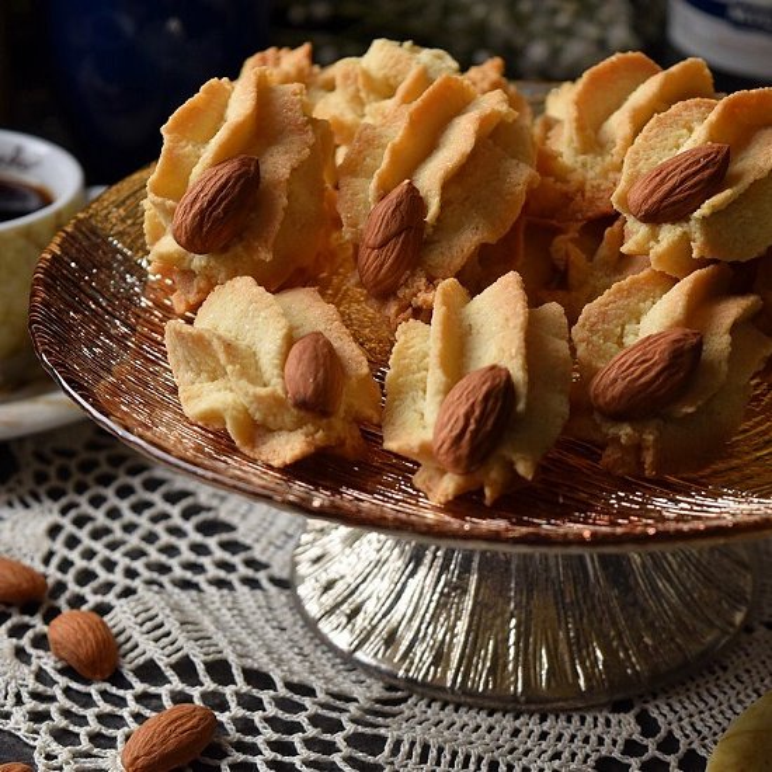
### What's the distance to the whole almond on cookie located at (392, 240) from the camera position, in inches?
15.3 inches.

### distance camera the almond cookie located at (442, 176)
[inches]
15.5 inches.

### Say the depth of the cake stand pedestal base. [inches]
17.4 inches.

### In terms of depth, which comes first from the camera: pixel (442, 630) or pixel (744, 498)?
Pixel (744, 498).

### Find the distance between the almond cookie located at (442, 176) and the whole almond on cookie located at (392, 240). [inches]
0.7 inches.

